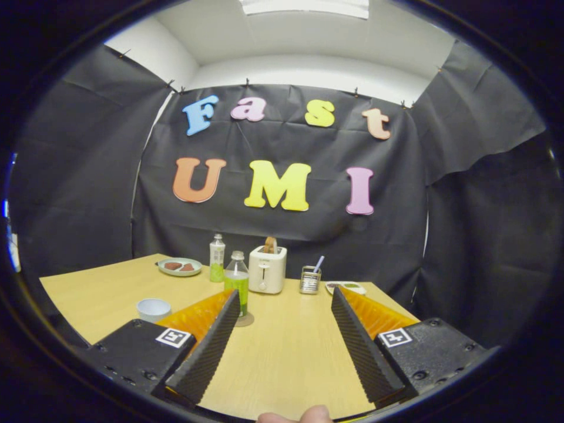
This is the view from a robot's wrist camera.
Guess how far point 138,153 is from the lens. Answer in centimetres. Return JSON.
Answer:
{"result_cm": 93.0}
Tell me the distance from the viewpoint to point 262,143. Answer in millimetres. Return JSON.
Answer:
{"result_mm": 1048}
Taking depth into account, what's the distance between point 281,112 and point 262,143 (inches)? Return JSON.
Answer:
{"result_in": 11.8}
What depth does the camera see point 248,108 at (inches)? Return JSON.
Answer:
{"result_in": 42.4}
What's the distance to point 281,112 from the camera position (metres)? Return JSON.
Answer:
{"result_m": 1.072}
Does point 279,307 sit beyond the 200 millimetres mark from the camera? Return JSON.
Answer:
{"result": true}
